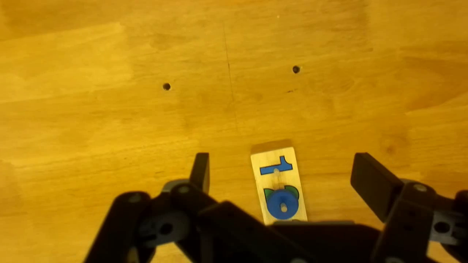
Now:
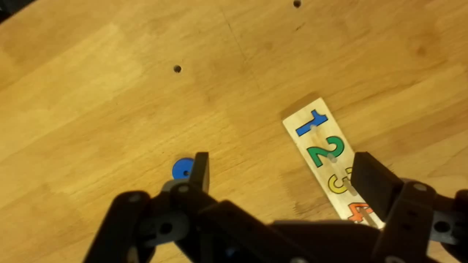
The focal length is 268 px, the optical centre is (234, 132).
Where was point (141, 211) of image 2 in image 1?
on the gripper
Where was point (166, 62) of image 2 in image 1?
[158, 77]
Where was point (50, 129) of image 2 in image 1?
[19, 98]
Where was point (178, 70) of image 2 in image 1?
[167, 88]
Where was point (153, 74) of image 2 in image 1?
[142, 83]
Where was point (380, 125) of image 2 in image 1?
[334, 203]
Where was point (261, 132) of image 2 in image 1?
[225, 172]
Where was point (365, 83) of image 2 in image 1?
[333, 160]
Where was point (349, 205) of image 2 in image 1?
hidden
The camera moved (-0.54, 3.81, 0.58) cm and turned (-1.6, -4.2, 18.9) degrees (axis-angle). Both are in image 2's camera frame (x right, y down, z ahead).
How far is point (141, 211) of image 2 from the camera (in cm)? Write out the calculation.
In image 1: it moves with the camera, so can't triangulate
Estimated depth ≈ 9.7 cm
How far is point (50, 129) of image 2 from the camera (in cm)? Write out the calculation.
In image 1: (19, 98)
Lens distortion: small
Corrected for the turn = (19, 98) rotated by (1.6, 4.2, -18.9) degrees = (49, 157)
Disparity in y = 157 - 129 = 28 px
Pixels from centre = 157 - 132 = 25 px
Depth = (focal length * move down - pixels from centre * move ahead) / disparity = (268 * 3.81 - 25 * 0.58) / 28 = (1021.08 - 14.5) / 28 = 1006.58 / 28 = 35.9 cm
